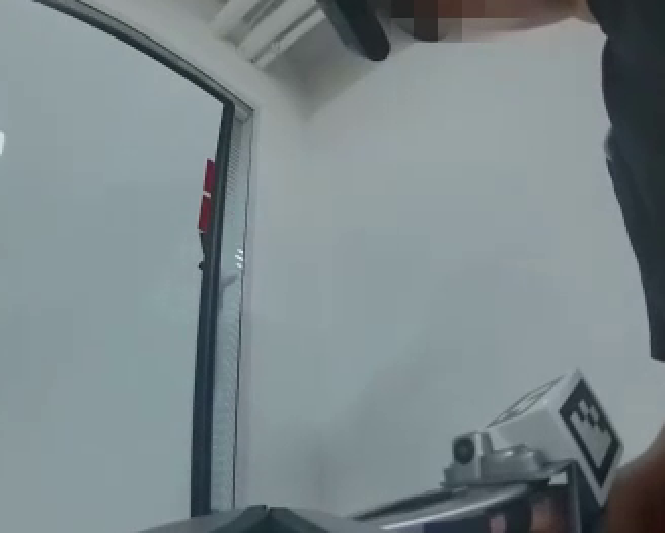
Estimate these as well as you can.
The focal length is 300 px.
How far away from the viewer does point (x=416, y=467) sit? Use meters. 0.546 m.
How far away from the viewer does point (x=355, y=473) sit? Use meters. 0.598 m.
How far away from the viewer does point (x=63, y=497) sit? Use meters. 0.111 m.
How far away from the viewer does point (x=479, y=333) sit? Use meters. 0.617 m.
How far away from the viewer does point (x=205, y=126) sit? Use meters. 0.398 m.
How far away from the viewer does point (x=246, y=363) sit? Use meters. 0.614 m.
